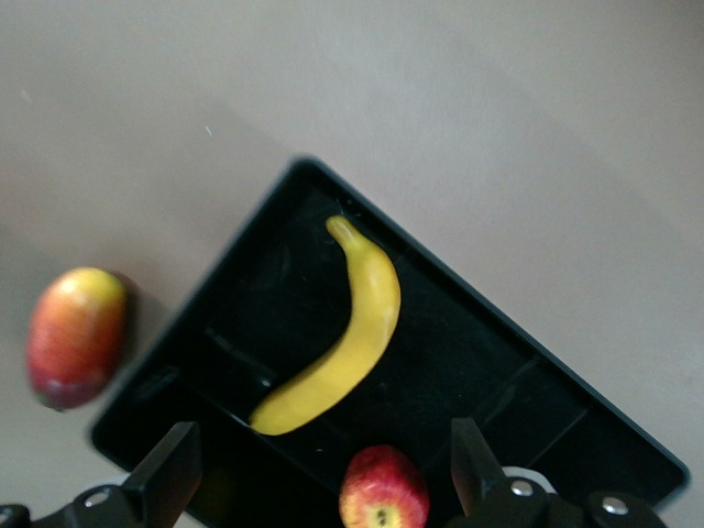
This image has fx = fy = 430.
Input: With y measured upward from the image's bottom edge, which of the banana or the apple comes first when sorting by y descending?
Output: the banana
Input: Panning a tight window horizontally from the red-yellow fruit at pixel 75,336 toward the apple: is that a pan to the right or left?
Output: right
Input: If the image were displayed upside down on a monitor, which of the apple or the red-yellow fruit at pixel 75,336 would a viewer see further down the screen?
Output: the red-yellow fruit
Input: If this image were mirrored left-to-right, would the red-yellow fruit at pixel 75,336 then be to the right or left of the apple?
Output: right
